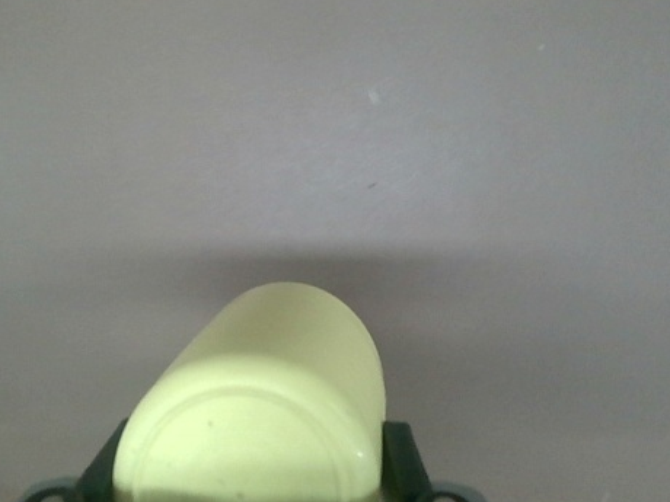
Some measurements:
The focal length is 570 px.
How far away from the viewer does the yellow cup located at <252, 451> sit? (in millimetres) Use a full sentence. The z-distance from the camera to the yellow cup located at <252, 451> is 115 millimeters.
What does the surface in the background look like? It is a plain grey surface with a few small marks.
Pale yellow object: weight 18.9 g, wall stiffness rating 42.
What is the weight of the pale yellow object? The pale yellow object weighs 18.9 g.
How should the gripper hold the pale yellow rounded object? Gently, by its opposite sides.
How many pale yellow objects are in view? There is one pale yellow object in view.
